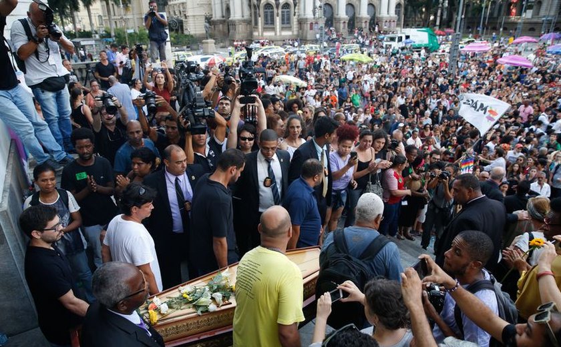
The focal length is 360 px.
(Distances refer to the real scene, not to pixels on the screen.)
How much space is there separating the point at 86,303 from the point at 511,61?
24.5m

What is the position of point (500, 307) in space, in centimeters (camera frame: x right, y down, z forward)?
(154, 94, 255)

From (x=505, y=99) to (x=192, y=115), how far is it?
54.7 ft

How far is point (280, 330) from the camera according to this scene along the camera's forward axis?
2.51 metres

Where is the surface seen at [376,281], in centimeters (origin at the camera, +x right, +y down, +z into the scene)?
(61, 69, 232)

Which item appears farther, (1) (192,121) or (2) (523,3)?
(2) (523,3)

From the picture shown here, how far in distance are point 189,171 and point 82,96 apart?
4034mm

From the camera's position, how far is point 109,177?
4.63 metres

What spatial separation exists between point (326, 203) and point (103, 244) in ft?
9.98

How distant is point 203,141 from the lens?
4867mm

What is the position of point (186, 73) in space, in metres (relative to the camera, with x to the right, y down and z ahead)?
(-1.90, -2.03, 7.38)

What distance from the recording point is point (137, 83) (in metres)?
8.26

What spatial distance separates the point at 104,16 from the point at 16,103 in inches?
3253

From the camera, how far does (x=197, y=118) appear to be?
4691 millimetres

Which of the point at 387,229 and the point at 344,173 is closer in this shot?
the point at 344,173

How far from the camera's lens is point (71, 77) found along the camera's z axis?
324 inches

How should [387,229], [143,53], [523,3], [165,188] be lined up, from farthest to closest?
[523,3]
[143,53]
[387,229]
[165,188]

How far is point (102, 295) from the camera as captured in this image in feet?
7.34

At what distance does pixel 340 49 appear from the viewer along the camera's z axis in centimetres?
3700

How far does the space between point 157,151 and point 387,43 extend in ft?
134

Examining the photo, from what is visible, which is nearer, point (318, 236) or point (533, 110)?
point (318, 236)

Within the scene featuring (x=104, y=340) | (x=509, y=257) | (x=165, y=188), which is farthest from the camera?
(x=165, y=188)

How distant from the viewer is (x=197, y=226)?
3729 mm
